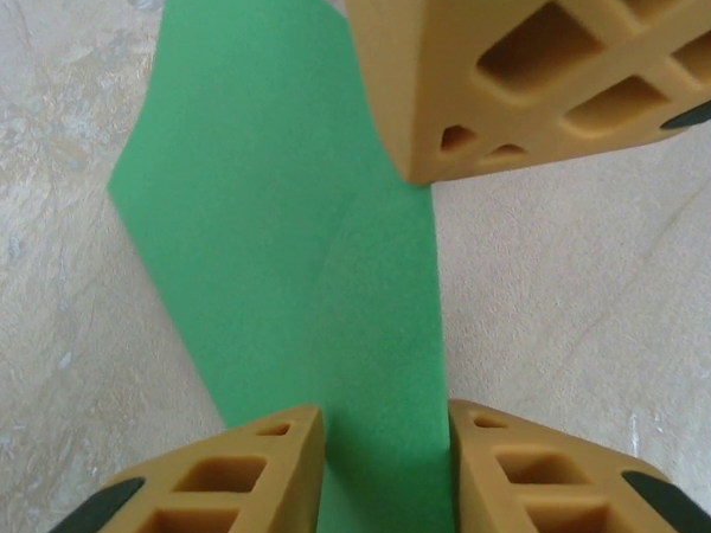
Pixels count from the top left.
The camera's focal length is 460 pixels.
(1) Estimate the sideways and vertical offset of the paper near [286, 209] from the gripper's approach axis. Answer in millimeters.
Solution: You'd move 22 millimeters to the left and 33 millimeters up.
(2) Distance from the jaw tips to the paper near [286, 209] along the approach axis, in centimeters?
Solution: Something like 3.4 centimeters.
